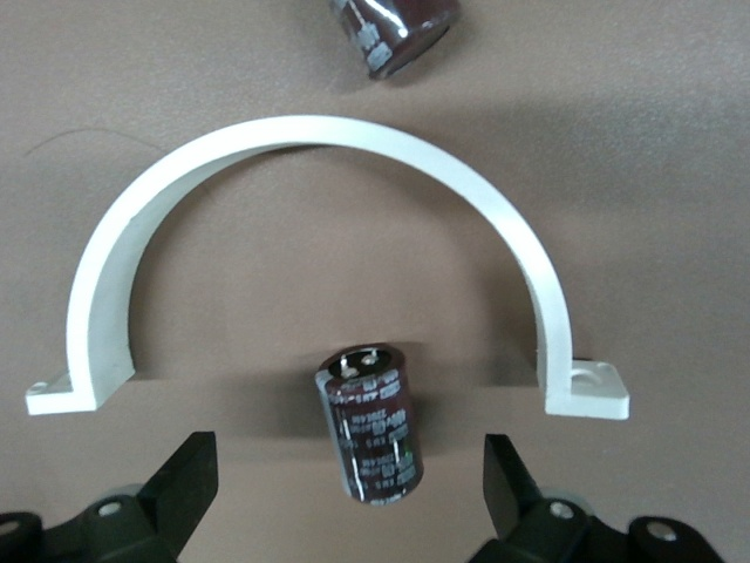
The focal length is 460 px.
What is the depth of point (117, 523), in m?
0.099
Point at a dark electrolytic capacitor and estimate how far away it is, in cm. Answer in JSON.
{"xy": [363, 386], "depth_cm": 13.9}
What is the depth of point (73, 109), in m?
0.145
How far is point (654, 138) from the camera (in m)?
0.139
